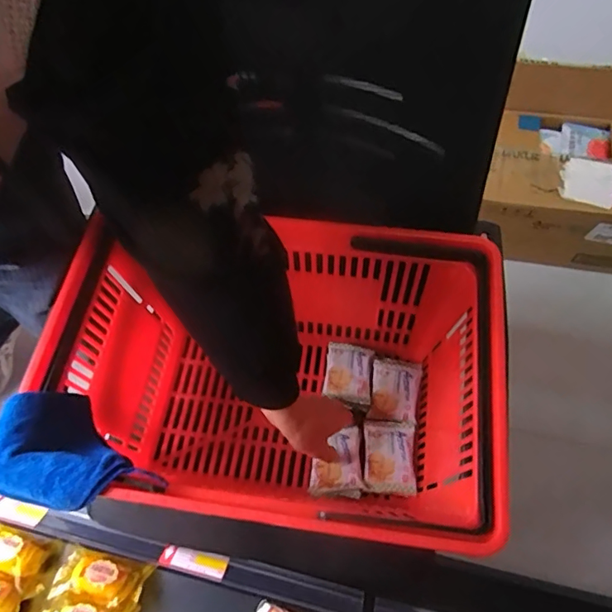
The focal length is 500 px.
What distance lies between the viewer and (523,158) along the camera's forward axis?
1.086 metres

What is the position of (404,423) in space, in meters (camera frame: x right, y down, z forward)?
(0.133, 0.157, 0.666)

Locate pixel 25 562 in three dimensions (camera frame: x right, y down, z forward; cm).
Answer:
(-37.0, 33.8, 65.4)

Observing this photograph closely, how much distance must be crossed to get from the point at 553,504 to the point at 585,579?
0.144 m

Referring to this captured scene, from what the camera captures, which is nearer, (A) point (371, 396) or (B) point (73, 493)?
(B) point (73, 493)

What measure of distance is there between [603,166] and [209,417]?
97.0 cm

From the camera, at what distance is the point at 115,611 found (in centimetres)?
64.0

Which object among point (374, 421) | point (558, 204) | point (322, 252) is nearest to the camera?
point (322, 252)

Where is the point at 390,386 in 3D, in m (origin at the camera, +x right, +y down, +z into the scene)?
(0.117, 0.111, 0.683)

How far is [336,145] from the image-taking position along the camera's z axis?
26.71 inches

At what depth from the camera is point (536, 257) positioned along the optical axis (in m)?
1.211

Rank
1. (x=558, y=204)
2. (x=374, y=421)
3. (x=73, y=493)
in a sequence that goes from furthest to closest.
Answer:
(x=558, y=204)
(x=374, y=421)
(x=73, y=493)

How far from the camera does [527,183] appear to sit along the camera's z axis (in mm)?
1073

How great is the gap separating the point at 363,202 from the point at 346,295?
0.148 meters

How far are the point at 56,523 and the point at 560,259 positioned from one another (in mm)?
1168

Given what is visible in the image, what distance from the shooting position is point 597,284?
1.250 metres

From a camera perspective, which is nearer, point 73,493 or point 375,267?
point 73,493

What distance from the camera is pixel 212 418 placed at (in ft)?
2.357

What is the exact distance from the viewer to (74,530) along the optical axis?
2.314 ft

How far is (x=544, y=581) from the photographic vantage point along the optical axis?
94.4 cm

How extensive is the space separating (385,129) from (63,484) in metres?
0.527

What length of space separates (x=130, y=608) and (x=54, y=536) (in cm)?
15.5

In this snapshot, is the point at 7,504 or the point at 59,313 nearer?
the point at 59,313
